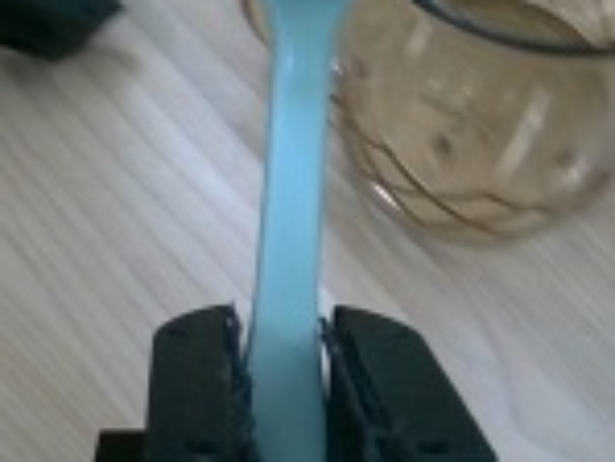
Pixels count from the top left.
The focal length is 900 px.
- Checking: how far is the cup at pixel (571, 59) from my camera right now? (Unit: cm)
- 13.5 centimeters
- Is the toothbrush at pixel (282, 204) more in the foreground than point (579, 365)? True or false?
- True
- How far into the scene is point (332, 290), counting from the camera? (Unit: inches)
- 9.0 inches
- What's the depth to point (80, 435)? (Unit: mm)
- 219 millimeters
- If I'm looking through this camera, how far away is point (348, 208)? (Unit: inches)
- 9.4 inches
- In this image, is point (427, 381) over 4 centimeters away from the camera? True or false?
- True
